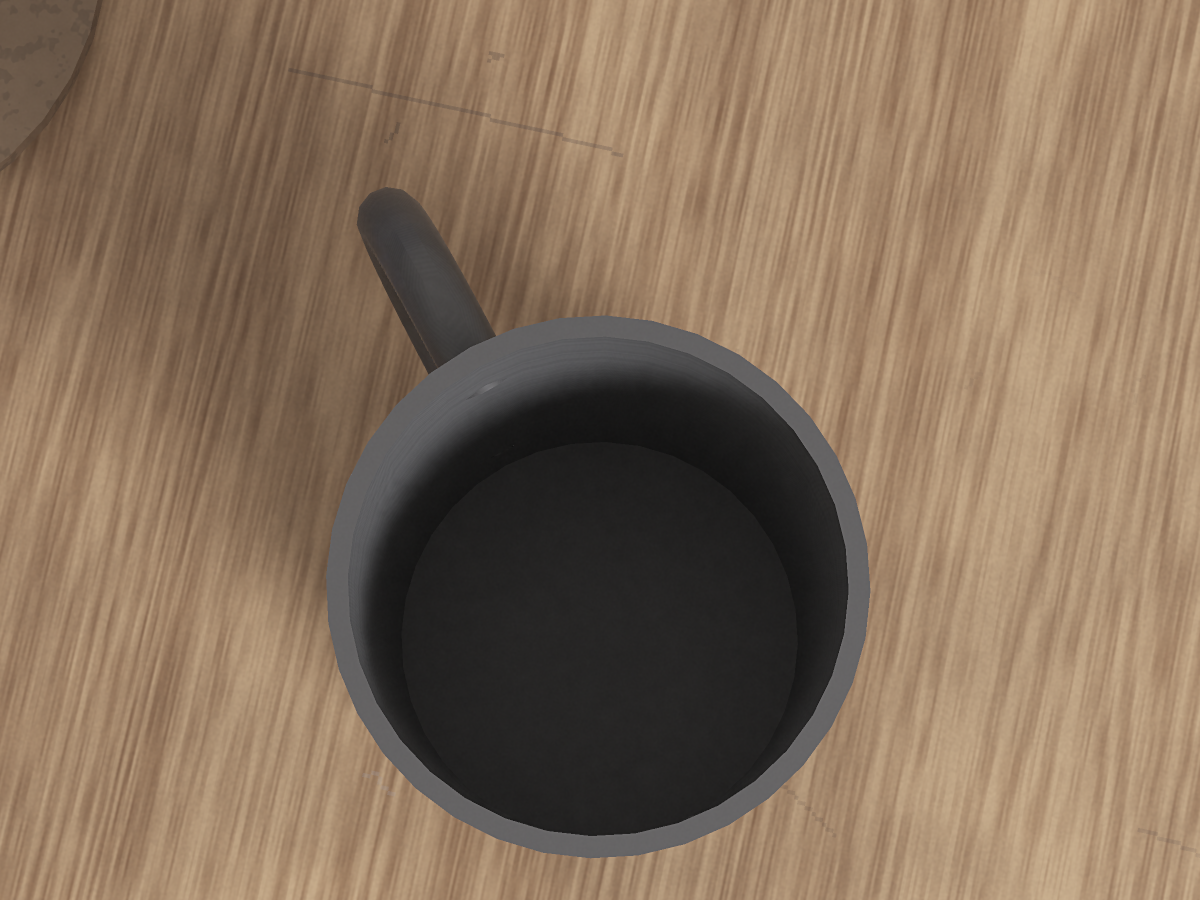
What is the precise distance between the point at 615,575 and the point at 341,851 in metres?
0.068

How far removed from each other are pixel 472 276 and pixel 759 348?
5.3 cm

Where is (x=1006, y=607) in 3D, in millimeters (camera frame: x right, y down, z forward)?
(72, 28, 512)

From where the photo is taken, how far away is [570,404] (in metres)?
0.467

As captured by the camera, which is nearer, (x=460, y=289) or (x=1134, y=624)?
(x=460, y=289)

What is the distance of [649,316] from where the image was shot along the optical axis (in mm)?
520

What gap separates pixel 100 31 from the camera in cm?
52.7

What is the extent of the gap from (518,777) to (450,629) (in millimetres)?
28

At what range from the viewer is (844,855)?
0.507 meters

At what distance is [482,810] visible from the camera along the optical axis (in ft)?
1.305

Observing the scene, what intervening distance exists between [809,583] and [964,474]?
0.189ft

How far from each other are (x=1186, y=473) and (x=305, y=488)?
0.512ft

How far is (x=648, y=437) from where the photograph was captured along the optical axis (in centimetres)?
49.9

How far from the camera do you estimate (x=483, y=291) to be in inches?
20.48

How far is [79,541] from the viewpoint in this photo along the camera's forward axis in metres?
0.514

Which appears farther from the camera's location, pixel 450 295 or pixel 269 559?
pixel 269 559

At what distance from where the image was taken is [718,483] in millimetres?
511

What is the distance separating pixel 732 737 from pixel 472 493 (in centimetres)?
6.2

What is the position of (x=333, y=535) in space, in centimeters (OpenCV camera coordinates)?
(-3.7, 1.2, 40.3)

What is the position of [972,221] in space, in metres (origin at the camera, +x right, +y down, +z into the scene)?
(0.067, -0.041, 0.522)
